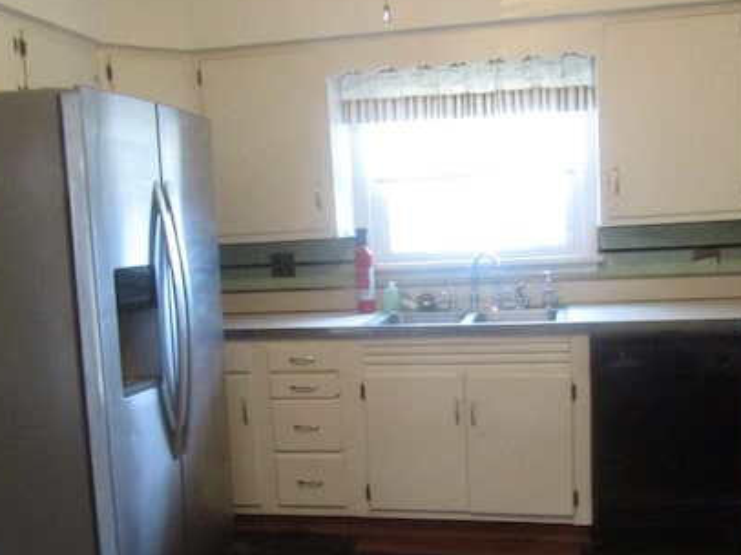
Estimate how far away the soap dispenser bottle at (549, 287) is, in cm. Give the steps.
Opposite edges: (549, 270), (549, 309)
True size ≈ 16.7 cm
Size in the image = 309 - 270 = 39 px
Focal length ≈ 800 px
Depth = focal length · true size / size in the image = 800 · 16.7 / 39 = 342.6 cm
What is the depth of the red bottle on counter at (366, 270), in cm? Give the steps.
Opposite edges: (362, 227), (366, 313)
True size ≈ 38.2 cm
Size in the image = √((366 - 362)² + (313 - 227)²) = 86 px
Depth = focal length · true size / size in the image = 800 · 38.2 / 86 = 355.3 cm
